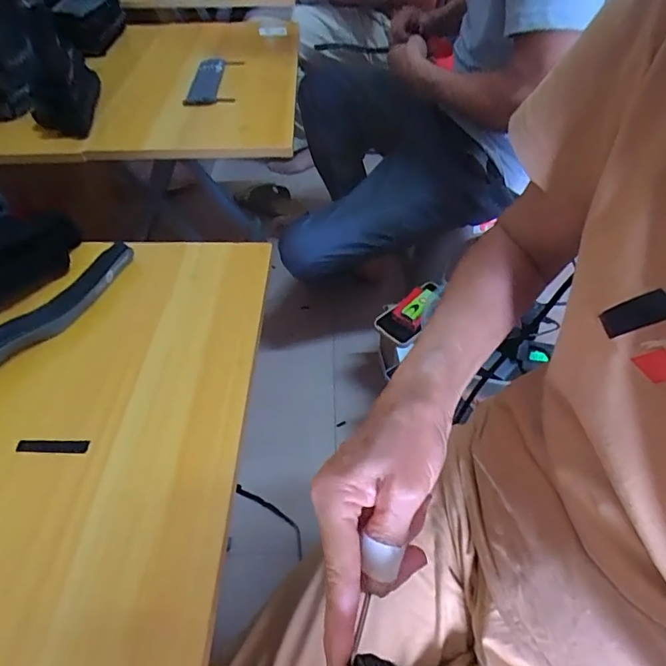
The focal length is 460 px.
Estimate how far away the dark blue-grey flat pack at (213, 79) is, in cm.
78.2
